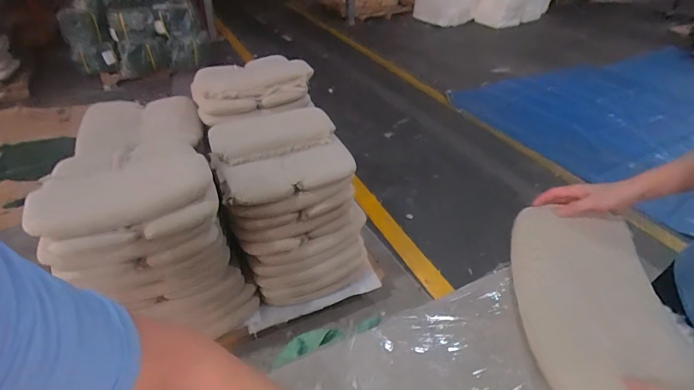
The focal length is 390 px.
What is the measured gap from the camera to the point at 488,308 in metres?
0.728

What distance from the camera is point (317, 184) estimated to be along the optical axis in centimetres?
131.7

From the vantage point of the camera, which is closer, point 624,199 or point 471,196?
point 624,199

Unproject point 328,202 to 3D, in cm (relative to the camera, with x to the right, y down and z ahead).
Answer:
(-6.6, 2.5, 136.7)

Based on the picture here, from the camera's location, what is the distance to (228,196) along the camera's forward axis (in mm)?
1207

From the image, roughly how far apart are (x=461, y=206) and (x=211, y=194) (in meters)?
1.548

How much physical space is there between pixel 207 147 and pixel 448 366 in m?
1.227

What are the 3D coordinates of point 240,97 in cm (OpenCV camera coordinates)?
(-42.3, -38.9, 154.6)

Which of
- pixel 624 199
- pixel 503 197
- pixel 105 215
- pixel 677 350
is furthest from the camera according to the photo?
pixel 503 197

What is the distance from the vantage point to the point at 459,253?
81.76 inches

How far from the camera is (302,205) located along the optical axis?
52.06 inches

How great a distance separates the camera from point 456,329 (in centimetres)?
69.6

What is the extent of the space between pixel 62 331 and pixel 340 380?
17.83 inches

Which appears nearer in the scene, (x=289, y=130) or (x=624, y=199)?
(x=624, y=199)

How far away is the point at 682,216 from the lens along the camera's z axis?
2.120 meters

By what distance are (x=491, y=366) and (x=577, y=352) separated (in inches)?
5.28

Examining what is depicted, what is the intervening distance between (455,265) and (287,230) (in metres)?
1.078

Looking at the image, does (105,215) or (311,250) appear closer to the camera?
(105,215)

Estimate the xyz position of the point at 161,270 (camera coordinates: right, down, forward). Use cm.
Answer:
(-54.9, 22.3, 114.9)

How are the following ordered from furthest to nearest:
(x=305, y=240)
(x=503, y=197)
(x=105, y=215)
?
(x=503, y=197)
(x=305, y=240)
(x=105, y=215)

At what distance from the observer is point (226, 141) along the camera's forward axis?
4.877 ft

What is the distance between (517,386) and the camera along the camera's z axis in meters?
0.609

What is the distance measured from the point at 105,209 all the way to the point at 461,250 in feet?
5.457
